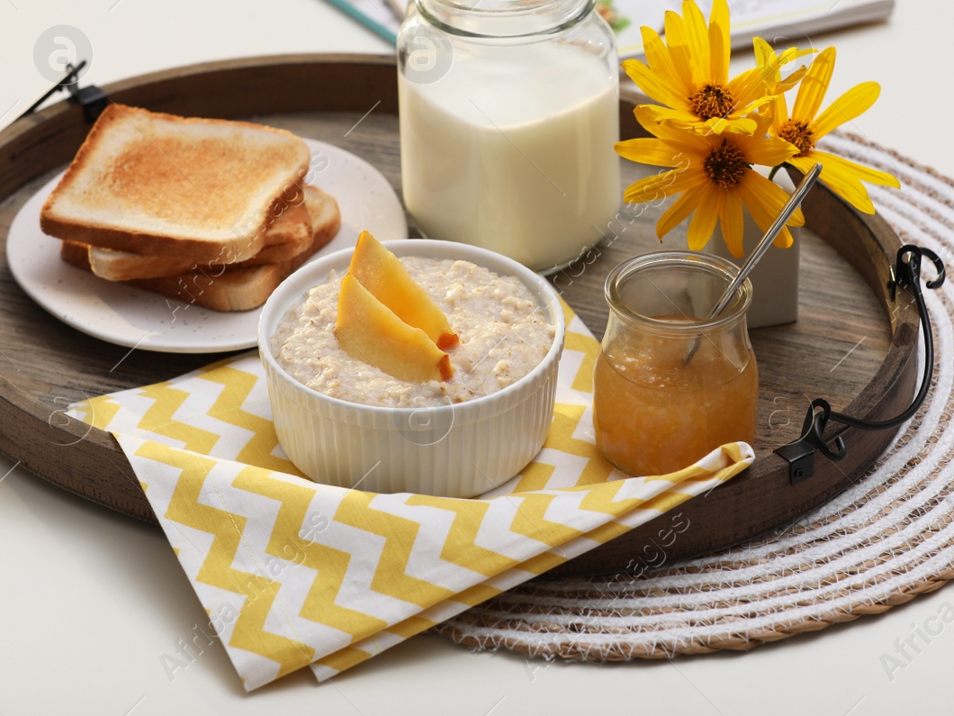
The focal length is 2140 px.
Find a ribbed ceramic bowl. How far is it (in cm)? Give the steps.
Pixel: (411, 432)
Endpoints: (270, 398), (553, 410)
Size in the image = √((553 - 270)² + (410 - 398)²) = 283 px
Real size ≈ 9.6 cm
Depth = focal length × real size / size in the image = 2140 × 9.6 / 283 = 72.6 cm
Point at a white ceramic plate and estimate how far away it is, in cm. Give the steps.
Pixel: (169, 314)
Endpoints: (42, 305), (402, 208)
Size in the image = √((402 - 42)² + (305 - 208)²) = 373 px
Real size ≈ 14.1 cm
Depth = focal length × real size / size in the image = 2140 × 14.1 / 373 = 80.9 cm
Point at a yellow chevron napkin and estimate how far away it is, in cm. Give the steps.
Pixel: (364, 540)
Endpoints: (162, 518), (750, 460)
Size in the image = √((750 - 162)² + (518 - 460)²) = 591 px
Real size ≈ 19.3 cm
Depth = focal length × real size / size in the image = 2140 × 19.3 / 591 = 69.9 cm
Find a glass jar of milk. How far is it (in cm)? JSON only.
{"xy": [510, 95], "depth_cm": 81.9}
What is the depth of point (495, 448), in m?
0.73
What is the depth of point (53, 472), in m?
0.74
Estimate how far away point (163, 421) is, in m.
0.76
